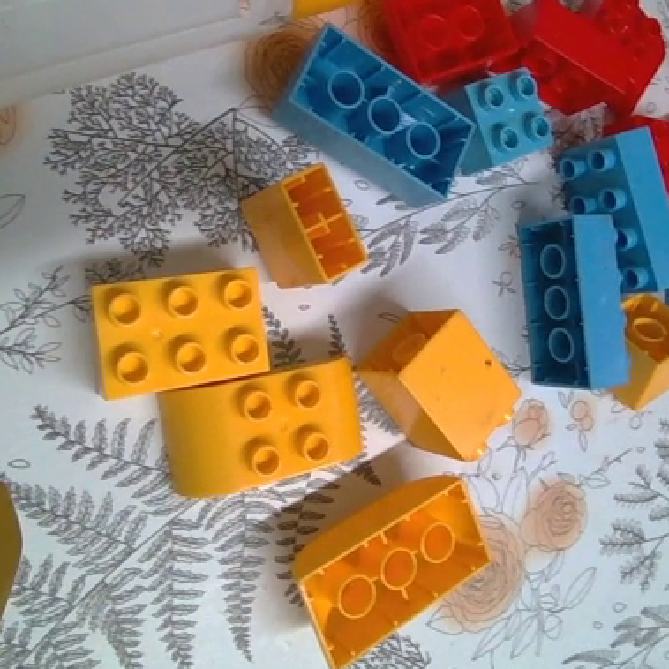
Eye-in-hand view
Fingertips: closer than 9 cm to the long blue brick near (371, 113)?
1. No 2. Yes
1. No

